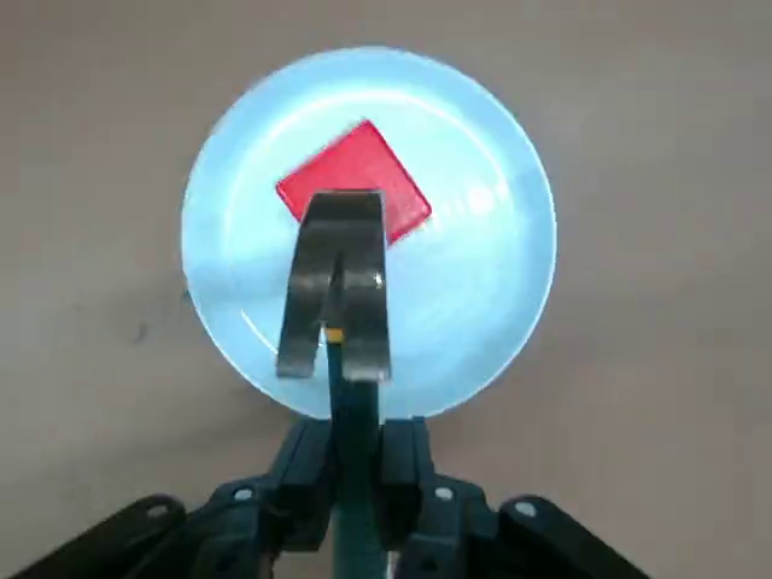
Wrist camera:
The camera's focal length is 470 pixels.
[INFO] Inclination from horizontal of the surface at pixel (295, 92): 36°
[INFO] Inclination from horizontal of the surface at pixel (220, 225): 28°
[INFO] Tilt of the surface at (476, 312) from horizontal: 10°
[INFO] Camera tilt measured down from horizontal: 85°
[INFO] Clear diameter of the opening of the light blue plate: 17 centimetres
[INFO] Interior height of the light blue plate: 2 centimetres
